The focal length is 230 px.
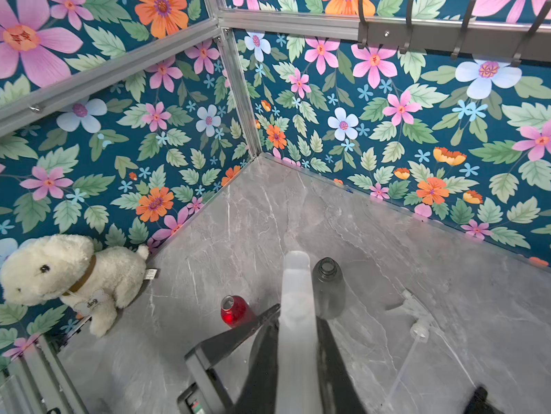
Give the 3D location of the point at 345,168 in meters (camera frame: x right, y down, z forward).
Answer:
(0.211, -0.106, 0.669)

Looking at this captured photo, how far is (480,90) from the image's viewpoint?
368mm

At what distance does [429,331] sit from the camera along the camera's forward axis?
438mm

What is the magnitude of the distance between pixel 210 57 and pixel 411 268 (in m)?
0.720

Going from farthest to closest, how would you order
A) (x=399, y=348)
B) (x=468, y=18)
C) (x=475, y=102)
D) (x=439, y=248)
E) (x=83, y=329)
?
(x=83, y=329) > (x=439, y=248) > (x=399, y=348) > (x=475, y=102) > (x=468, y=18)

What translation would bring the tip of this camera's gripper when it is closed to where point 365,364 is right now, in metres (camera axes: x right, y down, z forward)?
(0.163, 0.225, 0.334)

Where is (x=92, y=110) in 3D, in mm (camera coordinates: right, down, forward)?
(-371, -184, 494)

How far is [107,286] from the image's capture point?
543mm

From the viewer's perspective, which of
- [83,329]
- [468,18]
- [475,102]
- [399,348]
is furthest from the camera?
[83,329]

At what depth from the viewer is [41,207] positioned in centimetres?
49.4

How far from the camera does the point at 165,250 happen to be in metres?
0.665

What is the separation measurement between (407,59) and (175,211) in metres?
0.690

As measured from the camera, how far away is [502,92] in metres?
0.352

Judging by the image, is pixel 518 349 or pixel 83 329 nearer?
pixel 518 349

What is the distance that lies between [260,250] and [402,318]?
0.351 m

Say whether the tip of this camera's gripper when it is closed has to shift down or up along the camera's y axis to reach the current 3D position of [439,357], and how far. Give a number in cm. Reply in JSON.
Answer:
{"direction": "down", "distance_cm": 21.1}

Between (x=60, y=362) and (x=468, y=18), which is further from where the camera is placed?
(x=60, y=362)

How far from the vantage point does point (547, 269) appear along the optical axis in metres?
0.465

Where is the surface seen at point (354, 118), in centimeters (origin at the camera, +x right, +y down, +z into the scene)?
(19.7, -20.4, 55.4)

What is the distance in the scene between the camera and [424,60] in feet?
1.289

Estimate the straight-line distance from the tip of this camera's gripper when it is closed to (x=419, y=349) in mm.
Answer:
471

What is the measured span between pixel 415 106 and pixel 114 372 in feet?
2.613

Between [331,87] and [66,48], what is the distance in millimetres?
516

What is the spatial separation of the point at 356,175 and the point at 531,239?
0.399 meters

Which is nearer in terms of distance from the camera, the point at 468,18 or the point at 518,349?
the point at 468,18

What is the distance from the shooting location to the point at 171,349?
1.671ft

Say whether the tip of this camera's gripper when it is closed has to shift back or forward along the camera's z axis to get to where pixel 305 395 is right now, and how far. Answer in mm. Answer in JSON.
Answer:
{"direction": "back", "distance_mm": 33}
